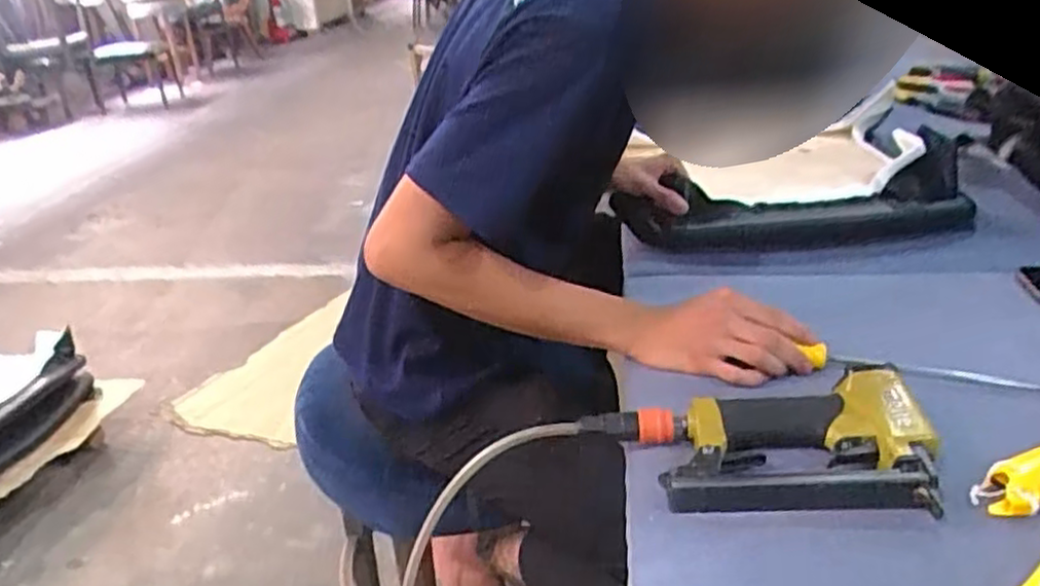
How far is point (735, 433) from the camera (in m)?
0.54
